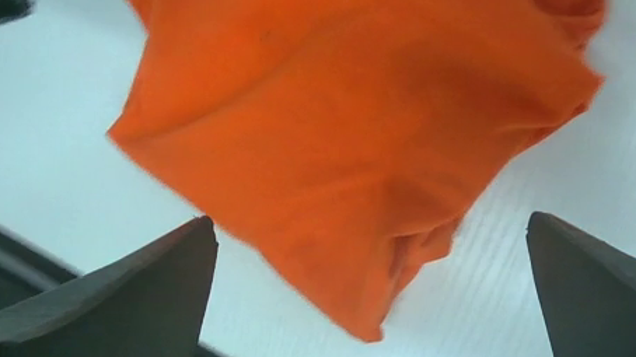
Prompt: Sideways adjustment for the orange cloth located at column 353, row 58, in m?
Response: 0.008 m to the left.

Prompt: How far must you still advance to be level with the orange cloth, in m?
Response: 0.105 m.

